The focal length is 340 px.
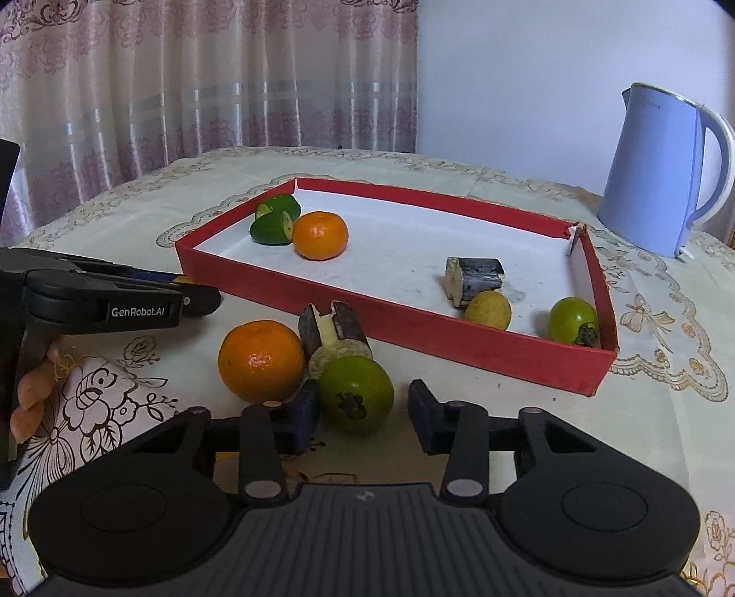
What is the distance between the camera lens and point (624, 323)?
0.218m

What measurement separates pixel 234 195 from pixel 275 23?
817 mm

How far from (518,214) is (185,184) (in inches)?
20.23

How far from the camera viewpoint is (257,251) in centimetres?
29.4

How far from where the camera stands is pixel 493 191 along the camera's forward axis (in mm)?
466

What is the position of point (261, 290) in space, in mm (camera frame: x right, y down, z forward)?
(-69, -11, 219)

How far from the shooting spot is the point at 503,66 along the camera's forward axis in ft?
2.899

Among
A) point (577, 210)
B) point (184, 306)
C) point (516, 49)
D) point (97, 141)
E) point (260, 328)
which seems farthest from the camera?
point (516, 49)

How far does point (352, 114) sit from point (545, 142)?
700 millimetres

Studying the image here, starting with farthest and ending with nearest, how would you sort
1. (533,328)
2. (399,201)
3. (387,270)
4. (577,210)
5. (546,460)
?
(577,210) > (399,201) > (387,270) > (533,328) > (546,460)

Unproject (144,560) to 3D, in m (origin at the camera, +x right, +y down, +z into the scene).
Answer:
(-0.033, 0.038, 0.032)

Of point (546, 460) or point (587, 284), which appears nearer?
point (546, 460)

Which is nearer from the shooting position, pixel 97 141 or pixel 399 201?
pixel 399 201

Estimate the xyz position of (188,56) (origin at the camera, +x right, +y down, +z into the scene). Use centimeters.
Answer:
(-51.8, -72.6, 70.0)

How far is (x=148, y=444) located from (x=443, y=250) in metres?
0.272

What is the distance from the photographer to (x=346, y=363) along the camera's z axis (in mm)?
142

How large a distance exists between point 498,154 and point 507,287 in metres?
1.038

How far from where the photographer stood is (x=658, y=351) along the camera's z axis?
190mm

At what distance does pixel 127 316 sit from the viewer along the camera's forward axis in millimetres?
126

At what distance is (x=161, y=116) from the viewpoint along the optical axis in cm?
70.1

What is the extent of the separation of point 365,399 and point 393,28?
142.2 cm

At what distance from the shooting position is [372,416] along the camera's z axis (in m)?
0.136

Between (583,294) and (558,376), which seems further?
(583,294)
